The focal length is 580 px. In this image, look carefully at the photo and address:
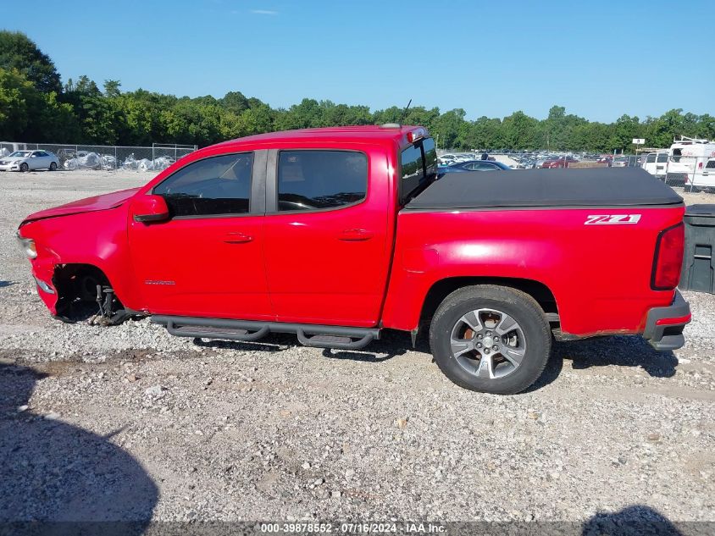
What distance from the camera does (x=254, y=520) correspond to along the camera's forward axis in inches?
119

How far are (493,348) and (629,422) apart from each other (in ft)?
3.36

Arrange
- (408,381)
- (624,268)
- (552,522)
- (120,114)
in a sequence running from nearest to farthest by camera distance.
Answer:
(552,522) < (624,268) < (408,381) < (120,114)

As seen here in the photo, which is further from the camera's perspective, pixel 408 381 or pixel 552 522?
pixel 408 381

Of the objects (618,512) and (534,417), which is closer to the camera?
(618,512)

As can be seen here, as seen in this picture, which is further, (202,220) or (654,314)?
(202,220)

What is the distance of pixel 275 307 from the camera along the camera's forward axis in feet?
15.5

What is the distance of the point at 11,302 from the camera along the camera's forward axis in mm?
6608

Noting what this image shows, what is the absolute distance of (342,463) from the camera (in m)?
3.51

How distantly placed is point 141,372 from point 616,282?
3.76 m

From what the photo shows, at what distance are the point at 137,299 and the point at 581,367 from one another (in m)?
3.90

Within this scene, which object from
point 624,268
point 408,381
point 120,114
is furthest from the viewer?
point 120,114

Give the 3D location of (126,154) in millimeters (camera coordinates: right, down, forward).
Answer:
(-17296, -8506, 43200)

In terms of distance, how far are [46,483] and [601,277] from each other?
3.70 metres

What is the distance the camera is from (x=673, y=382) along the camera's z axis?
4.58 metres

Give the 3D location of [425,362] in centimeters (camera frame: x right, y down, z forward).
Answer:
(59, 82, 497)

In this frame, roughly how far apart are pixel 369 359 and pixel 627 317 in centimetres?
212

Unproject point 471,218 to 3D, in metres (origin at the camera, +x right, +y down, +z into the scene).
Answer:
(0.81, -0.35, 4.09)

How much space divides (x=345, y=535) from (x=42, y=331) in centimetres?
421

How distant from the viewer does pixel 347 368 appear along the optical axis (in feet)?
16.0

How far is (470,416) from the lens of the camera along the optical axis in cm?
405

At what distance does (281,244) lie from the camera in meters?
4.54

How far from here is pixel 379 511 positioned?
10.1 feet
